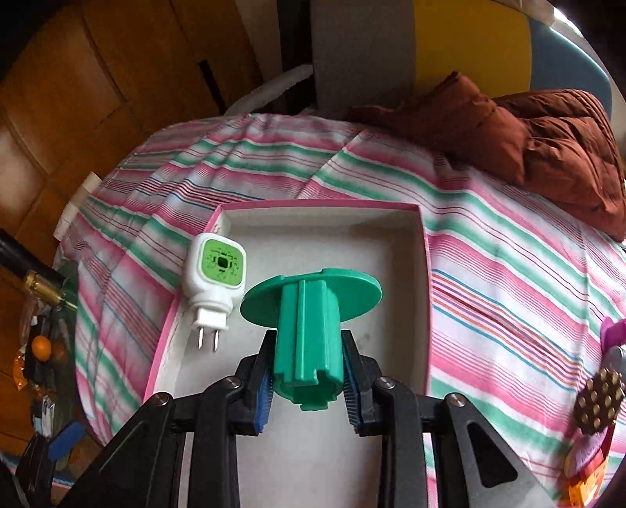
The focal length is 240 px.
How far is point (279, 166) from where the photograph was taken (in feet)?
0.924

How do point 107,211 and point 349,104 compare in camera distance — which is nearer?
point 107,211

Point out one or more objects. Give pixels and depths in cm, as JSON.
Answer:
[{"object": "striped cloth", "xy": [508, 282], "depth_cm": 15.6}, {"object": "green spool", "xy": [309, 312], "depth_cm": 9.7}]

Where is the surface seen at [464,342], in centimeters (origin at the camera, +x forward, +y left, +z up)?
(14.4, -11.5, -5.1)

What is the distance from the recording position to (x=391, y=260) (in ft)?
0.609

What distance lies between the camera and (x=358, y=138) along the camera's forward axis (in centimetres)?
27.8

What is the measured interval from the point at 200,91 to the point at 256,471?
1.235m

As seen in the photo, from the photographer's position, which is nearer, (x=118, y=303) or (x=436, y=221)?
(x=436, y=221)

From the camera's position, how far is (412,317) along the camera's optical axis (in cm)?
15.9

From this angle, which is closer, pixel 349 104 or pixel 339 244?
pixel 339 244

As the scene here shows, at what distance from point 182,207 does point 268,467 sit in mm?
320

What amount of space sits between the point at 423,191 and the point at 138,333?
0.343 meters

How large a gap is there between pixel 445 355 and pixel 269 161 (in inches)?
11.71

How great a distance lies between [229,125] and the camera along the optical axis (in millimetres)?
388

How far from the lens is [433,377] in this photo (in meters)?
0.138

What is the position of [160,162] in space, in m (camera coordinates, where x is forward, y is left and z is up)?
(0.415, 0.321, 0.243)

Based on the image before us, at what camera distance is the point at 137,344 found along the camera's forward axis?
0.202m

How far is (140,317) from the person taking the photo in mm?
219
